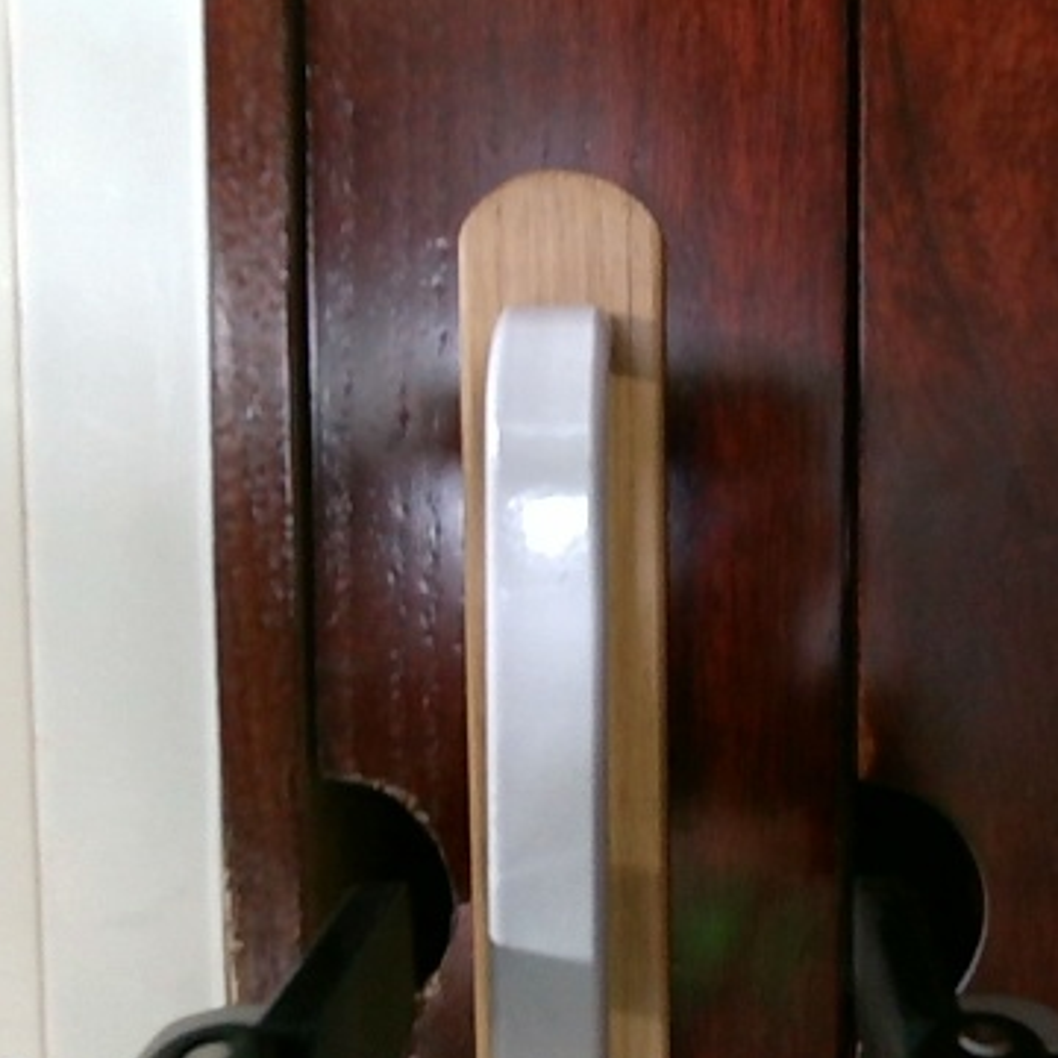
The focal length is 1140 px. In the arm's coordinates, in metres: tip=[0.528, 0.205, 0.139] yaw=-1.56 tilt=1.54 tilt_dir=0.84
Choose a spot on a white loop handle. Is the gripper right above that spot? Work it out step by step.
White loop handle: pixel (551, 665)
Where the gripper would land: (656, 869)
Gap right in the image ≈ 0.039 m, after correcting for the viewing angle (in raw pixels, the point is left of the landing spot)
Gap up in the image ≈ 0.015 m
Image right, in the arm's axes = (cos(yaw), sin(yaw)) = (cos(-1.56), sin(-1.56)) = (0.011, -1.000)
Image up, in the arm's axes = (-sin(yaw), cos(yaw)) = (1.000, 0.011)
Move = gap right × image right + gap up × image up = 0.039 × (0.011, -1.000) + 0.015 × (1.000, 0.011) = (0.015, -0.039) m
Goal = tip + move = (0.528, 0.205) + (0.015, -0.039) = (0.543, 0.166) m
Length of the move = √(0.015² + (-0.039)²) = 0.042 m
Lined up (within 0.02 m)? 0.042 ≥ 0.02, so no
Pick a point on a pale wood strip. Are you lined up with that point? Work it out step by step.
Pale wood strip: pixel (633, 251)
Where the gripper would land: (656, 869)
Gap right in the image ≈ 0.049 m, after correcting for the viewing angle (in raw pixels, the point is left of the landing spot)
Gap up in the image ≈ 0.073 m
Image right, in the arm's axes = (cos(yaw), sin(yaw)) = (cos(-1.56), sin(-1.56)) = (0.011, -1.000)
Image up, in the arm's axes = (-sin(yaw), cos(yaw)) = (1.000, 0.011)
Move = gap right × image right + gap up × image up = 0.049 × (0.011, -1.000) + 0.073 × (1.000, 0.011) = (0.074, -0.048) m
Goal = tip + move = (0.528, 0.205) + (0.074, -0.048) = (0.602, 0.157) m
Length of the move = √(0.074² + (-0.048)²) = 0.088 m
Lined up (within 0.02 m)? 0.088 ≥ 0.02, so no
